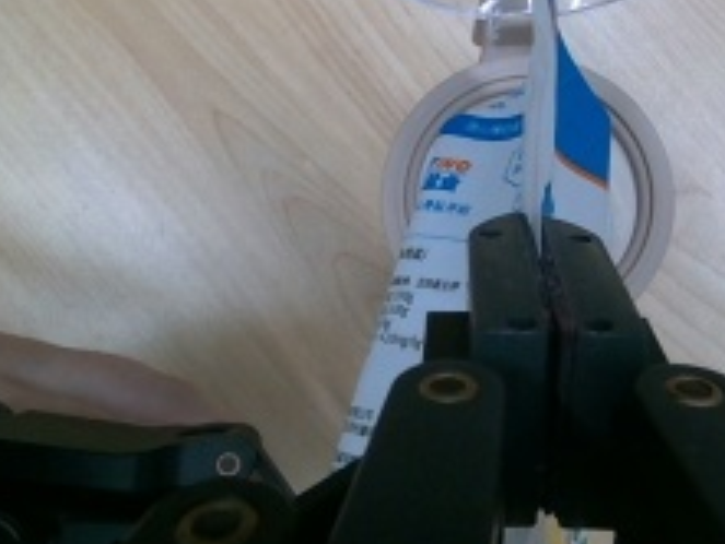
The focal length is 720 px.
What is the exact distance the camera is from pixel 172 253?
0.294 m

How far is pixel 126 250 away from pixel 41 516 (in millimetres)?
160

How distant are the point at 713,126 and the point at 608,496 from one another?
0.773 feet

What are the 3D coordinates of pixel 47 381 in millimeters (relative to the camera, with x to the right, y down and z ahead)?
(-77, 27, 190)

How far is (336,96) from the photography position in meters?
0.289

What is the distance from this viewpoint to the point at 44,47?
30.4cm

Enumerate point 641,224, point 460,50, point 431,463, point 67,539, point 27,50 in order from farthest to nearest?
point 27,50
point 460,50
point 641,224
point 67,539
point 431,463

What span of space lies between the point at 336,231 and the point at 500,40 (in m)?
0.119

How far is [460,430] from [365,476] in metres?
0.011

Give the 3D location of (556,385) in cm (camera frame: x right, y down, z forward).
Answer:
(2.3, 1.3, 8.2)

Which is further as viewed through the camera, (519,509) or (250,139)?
(250,139)

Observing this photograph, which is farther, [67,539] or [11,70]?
[11,70]

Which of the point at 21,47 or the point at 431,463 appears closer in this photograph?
the point at 431,463

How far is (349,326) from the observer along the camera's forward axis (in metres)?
0.284

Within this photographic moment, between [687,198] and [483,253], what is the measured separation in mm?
204

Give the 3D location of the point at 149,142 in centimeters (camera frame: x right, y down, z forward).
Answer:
(-8.3, -5.2, 29.7)

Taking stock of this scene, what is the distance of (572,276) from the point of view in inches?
3.57

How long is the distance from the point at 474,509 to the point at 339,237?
0.763ft

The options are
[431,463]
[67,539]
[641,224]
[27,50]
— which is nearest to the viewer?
[431,463]

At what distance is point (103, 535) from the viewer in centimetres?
14.9

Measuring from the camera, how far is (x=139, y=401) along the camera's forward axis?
189 mm

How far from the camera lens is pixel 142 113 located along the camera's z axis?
0.977 ft

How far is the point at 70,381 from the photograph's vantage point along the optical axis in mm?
191
